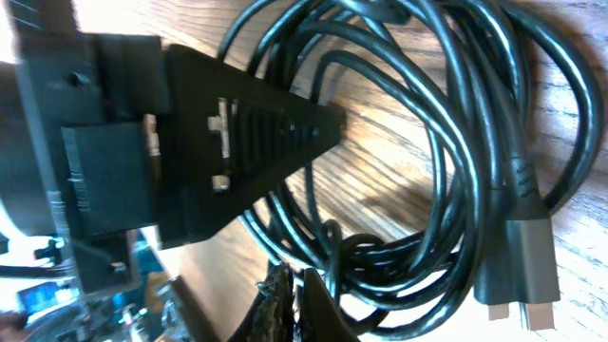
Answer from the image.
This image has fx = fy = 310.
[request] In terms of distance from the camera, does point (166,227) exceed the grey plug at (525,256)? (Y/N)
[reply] Y
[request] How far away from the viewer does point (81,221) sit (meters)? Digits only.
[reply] 0.071
